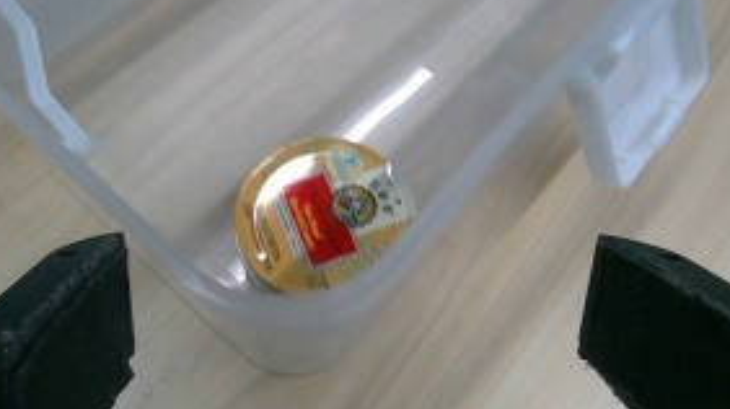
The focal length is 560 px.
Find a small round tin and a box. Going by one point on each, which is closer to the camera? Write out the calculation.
Small round tin: at (324, 205), depth: about 21.7 cm
Box: at (177, 42), depth: about 28.6 cm
Comparison: 21.7 < 28.6
Closer: small round tin
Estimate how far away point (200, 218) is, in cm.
24.4
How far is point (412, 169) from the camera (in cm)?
25.4
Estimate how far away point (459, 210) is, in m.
0.245
